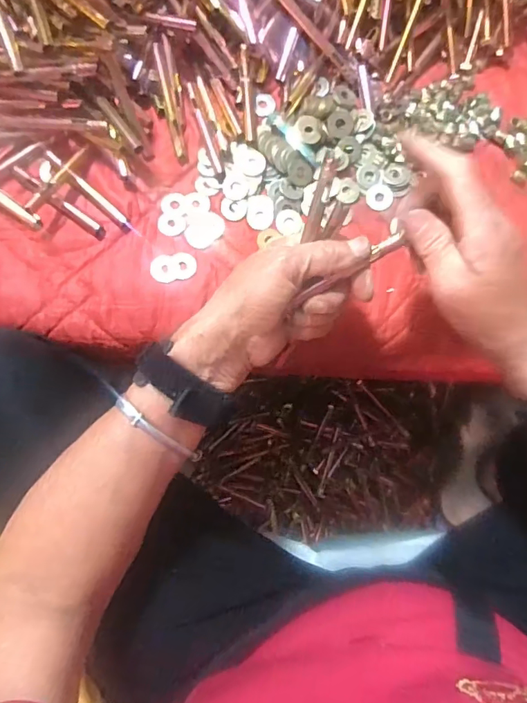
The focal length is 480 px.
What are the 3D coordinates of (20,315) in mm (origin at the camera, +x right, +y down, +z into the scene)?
(-192, -28, 390)

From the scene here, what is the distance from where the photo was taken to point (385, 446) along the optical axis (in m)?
0.73

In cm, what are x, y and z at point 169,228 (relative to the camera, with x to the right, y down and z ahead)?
(-7.8, -10.3, 40.5)

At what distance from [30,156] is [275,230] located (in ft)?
0.71

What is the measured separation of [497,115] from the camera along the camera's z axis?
41.6 cm

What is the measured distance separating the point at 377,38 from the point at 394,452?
1.804 ft

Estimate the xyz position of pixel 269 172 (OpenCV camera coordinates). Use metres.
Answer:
(0.005, -0.152, 0.409)

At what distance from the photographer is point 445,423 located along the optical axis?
812mm

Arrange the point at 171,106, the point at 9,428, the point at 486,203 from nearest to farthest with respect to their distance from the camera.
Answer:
the point at 486,203
the point at 9,428
the point at 171,106

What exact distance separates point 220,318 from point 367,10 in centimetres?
30.9

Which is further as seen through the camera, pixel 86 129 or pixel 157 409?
pixel 86 129

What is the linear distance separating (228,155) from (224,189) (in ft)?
0.10

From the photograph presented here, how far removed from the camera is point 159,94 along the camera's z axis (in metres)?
0.41

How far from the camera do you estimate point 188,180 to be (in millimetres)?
416

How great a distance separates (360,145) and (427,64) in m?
0.10

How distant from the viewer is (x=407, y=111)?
41.5 cm

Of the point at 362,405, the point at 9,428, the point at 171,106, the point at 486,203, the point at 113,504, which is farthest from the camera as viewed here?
the point at 362,405

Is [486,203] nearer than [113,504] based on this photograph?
Yes

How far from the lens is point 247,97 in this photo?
1.345ft

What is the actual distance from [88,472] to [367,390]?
19.73 inches

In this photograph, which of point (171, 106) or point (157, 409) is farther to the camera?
point (171, 106)

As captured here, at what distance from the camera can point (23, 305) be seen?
393 mm

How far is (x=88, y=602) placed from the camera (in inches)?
11.49
